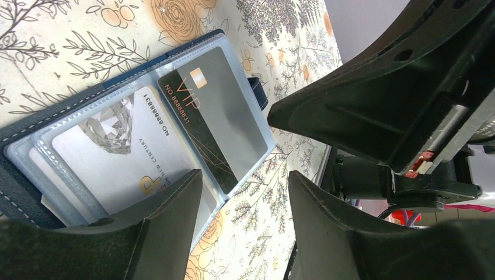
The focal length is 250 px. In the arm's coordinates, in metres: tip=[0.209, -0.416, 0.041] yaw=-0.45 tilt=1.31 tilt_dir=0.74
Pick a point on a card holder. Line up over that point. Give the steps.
Card holder: at (21, 206)
Going straight down, the gripper lands at: (218, 176)
Offset right in the picture: about -0.093 m
Offset up in the picture: about -0.018 m
Picture right, in the arm's axes = (cos(yaw), sin(yaw)) = (cos(-0.45), sin(-0.45)) = (0.900, -0.435)
Picture up, in the arm's axes = (-sin(yaw), cos(yaw)) = (0.435, 0.900)
Move = offset right * picture right + offset up * picture up = -0.093 * (0.900, -0.435) + (-0.018) * (0.435, 0.900) = (-0.092, 0.024) m
Goal = tip + move = (0.209, -0.416) + (-0.092, 0.024) = (0.117, -0.392) m
Length of the move = sqrt((-0.092)^2 + 0.024^2) = 0.095 m
Lined up before moving (within 0.02 m)? 0.095 >= 0.02, so no
